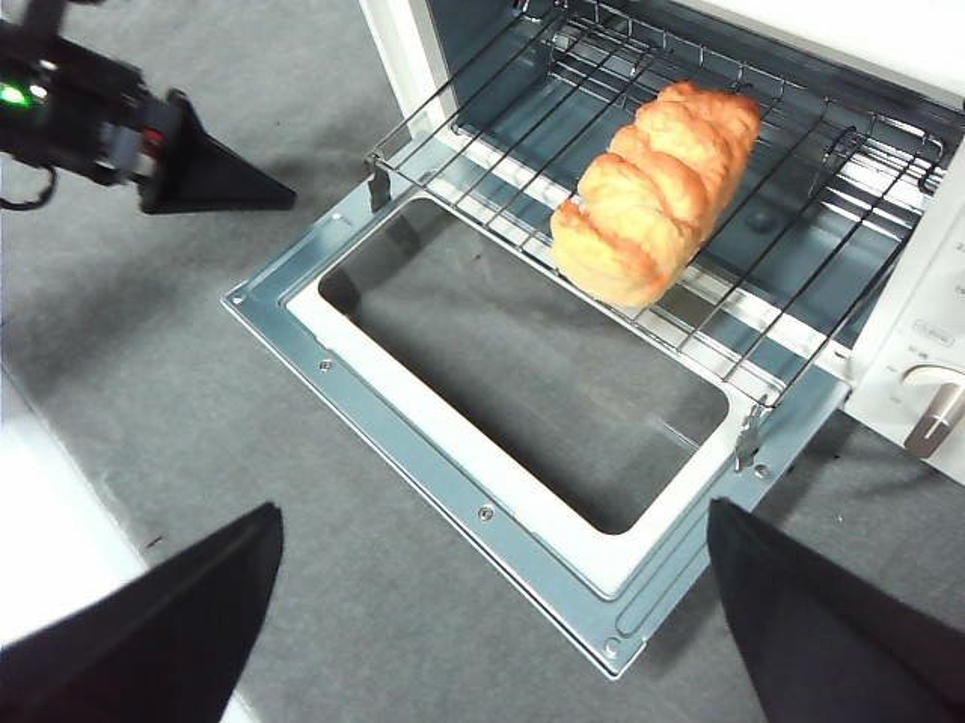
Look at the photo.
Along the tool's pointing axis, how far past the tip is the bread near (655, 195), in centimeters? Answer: Approximately 17.3 centimeters
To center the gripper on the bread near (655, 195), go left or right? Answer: Right
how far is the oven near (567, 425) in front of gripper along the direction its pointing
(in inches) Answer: Approximately 8.8 inches
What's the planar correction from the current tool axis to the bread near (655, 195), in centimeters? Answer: Right: 6.4 centimeters and up: 3.5 centimeters
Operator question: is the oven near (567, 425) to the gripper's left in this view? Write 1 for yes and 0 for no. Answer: 0
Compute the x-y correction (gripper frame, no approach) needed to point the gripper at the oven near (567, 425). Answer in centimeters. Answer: Right: 3.9 centimeters and down: 9.4 centimeters
